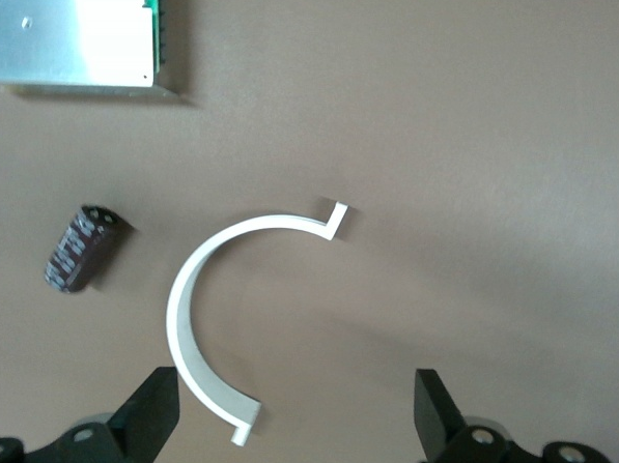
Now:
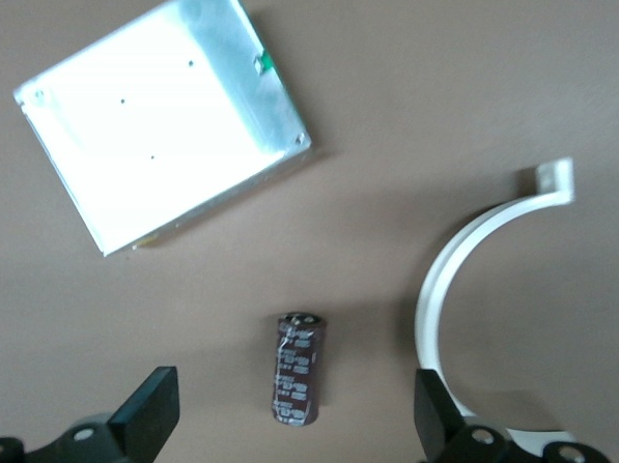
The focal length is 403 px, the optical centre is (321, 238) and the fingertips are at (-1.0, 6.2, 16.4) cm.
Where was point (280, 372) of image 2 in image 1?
[62, 243]
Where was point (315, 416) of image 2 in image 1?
[77, 290]
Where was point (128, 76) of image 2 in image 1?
out of view
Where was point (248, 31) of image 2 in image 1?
out of view
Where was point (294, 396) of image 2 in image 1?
[63, 266]
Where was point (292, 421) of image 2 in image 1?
[53, 283]
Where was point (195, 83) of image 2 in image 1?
out of view
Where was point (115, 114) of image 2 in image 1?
out of view
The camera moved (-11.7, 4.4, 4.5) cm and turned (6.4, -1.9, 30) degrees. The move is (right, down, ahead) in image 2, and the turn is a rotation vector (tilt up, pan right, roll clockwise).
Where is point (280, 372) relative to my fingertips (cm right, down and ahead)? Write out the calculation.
Same point in image 1: (62, 243)
Lens distortion: small
Without the rotation = (62, 243) rotated by (-6.4, 1.9, -30) degrees = (122, 413)
Parallax in x = 122 − 280 = -158 px
Pixels from centre = 122 − 321 = -199 px
Depth = (focal length × move right − pixels from centre × move ahead) ÷ parallax = (403 × (-11.7) − (-199) × 4.5) ÷ (-158) = (-4715.1 − (-895.5)) ÷ (-158) = -3819.6 ÷ (-158) = 24.2 cm
Right of the camera = (x − centre x) × depth ÷ focal length = (280 − 321) × 24.2 ÷ 403 = -2.5 cm
Down from the camera = (y − centre y) × depth ÷ focal length = (372 − 238) × 24.2 ÷ 403 = 8.0 cm
From the fingertips = (right, down, depth) − fingertips = (-2.5, 8.0, 24.2) − (-1.0, 6.2, 16.4) = (-1.5, 1.8, 7.8) cm
Would the fingertips close on that exact spot? no
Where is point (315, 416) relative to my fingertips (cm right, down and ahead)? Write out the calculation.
Same point in image 1: (77, 290)
Lens distortion: small
Without the rotation = (77, 290) rotated by (-6.4, 1.9, -30) degrees = (157, 448)
Parallax in x = 157 − 315 = -158 px
Pixels from centre = 157 − 321 = -164 px
Depth = (focal length × move right − pixels from centre × move ahead) ÷ parallax = (403 × (-11.7) − (-164) × 4.5) ÷ (-158) = (-4715.1 − (-738)) ÷ (-158) = -3977.1 ÷ (-158) = 25.2 cm
Right of the camera = (x − centre x) × depth ÷ focal length = (315 − 321) × 25.2 ÷ 403 = -0.4 cm
Down from the camera = (y − centre y) × depth ÷ focal length = (416 − 238) × 25.2 ÷ 403 = 11.1 cm
From the fingertips = (right, down, depth) − fingertips = (-0.4, 11.1, 25.2) − (-1.0, 6.2, 16.4) = (0.6, 4.9, 8.8) cm
Would the fingertips close on that exact spot? no
